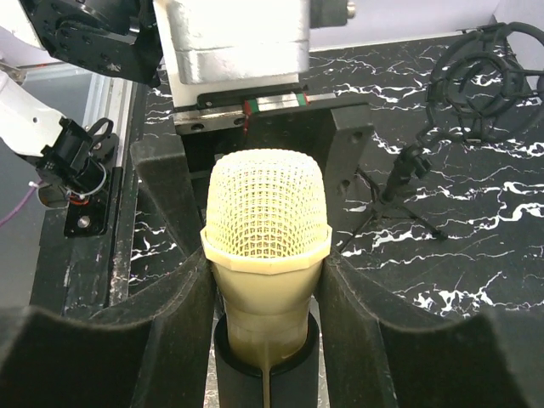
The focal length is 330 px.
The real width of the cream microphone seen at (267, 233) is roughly 3.9 cm.
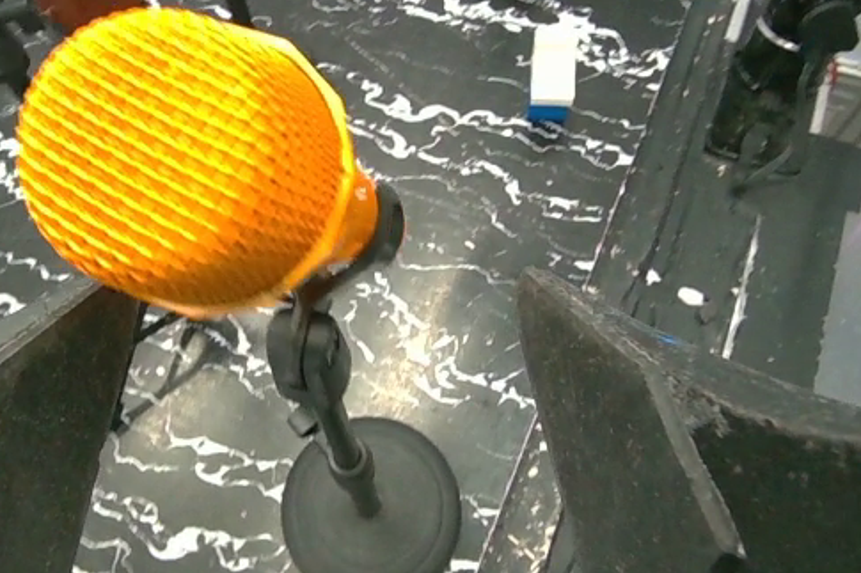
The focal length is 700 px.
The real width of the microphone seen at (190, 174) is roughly 5.2 cm.
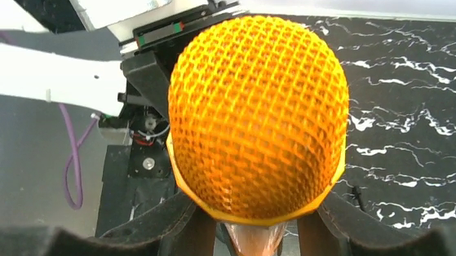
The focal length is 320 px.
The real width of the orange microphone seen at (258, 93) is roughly 5.3 cm.
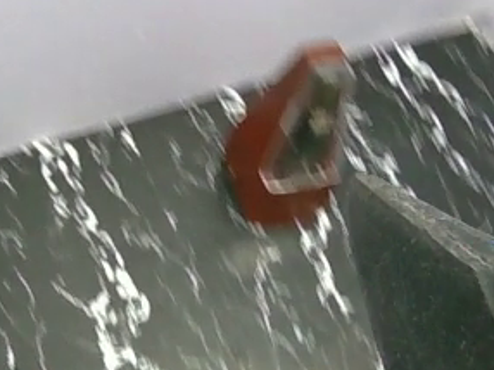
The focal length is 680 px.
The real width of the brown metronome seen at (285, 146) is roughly 10.7 cm.
